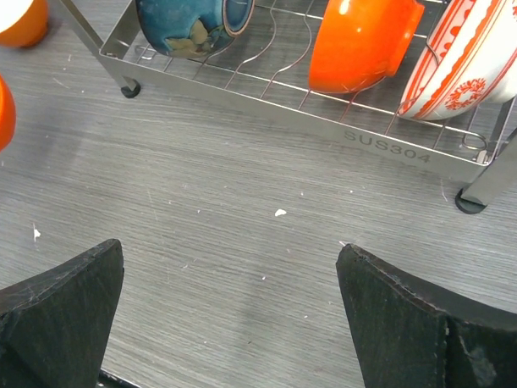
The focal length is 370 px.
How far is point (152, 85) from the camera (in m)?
0.438
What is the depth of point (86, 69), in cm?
47.7
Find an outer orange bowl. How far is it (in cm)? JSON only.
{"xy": [20, 31], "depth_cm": 47.4}
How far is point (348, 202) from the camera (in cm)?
33.3
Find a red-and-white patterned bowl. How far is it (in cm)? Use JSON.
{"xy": [484, 30], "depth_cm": 20.7}
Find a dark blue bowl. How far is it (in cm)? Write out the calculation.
Position in the image: (189, 27)
Edges: (141, 29), (244, 29)
Apparent size = 244 − 141 = 103 px
Real size ≈ 9.3 cm
Distance = focal length × real size / apparent size = 370 × 9.3 / 103 = 33.4 cm
